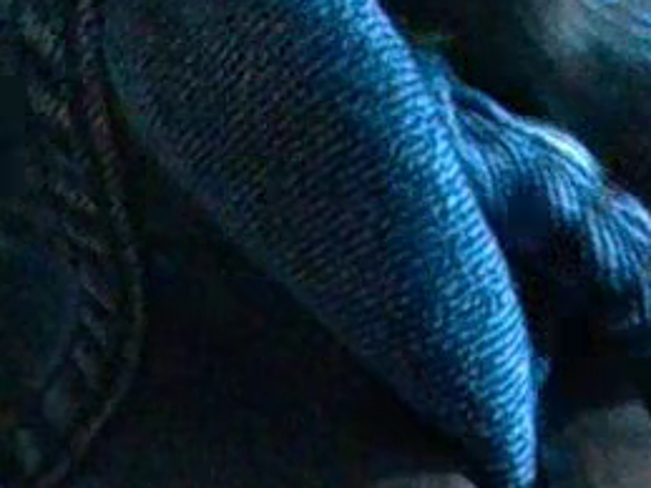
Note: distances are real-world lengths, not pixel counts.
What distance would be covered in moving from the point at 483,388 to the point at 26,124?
0.051 m

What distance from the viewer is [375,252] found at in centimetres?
7.0

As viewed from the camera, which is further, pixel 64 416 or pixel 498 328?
pixel 64 416

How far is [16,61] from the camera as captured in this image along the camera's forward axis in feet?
0.309

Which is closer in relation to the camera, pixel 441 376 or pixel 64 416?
pixel 441 376

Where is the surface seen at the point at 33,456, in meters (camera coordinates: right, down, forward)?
(-0.028, 0.021, 0.101)

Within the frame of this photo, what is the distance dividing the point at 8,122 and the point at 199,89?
0.089 feet

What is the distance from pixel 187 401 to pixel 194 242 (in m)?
0.017

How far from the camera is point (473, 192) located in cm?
7.4

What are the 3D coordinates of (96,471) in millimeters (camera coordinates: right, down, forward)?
(-22, 22, 99)

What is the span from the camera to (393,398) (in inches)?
2.94

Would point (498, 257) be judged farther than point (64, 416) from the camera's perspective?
No

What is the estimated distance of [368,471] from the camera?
0.227 feet

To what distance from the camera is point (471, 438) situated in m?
0.069

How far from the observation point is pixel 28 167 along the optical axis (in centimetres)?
9.8

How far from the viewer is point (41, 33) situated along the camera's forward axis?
91mm

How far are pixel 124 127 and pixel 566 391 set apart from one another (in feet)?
0.138

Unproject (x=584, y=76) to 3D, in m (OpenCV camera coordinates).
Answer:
(0.022, -0.014, 0.086)

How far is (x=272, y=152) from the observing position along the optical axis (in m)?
0.075

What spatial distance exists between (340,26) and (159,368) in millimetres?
38

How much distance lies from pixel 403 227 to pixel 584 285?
0.055ft
